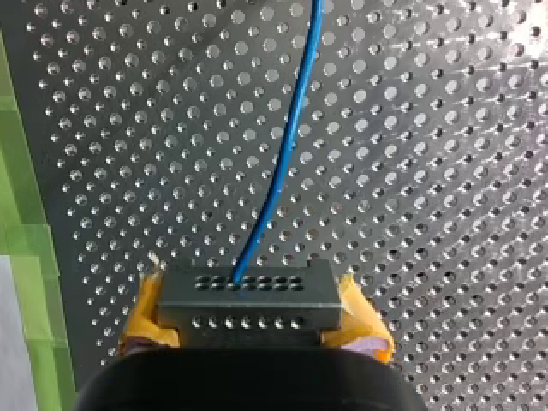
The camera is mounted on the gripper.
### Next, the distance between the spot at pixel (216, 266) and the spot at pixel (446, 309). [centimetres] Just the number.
18.3

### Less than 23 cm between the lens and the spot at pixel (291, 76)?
No.

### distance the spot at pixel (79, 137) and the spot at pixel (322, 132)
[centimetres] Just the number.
18.5

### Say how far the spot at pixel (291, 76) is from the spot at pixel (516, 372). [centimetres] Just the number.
29.3

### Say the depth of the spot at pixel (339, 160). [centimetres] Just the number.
38.0

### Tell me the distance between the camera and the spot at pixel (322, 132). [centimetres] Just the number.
37.5

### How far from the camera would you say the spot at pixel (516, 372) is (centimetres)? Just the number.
42.2

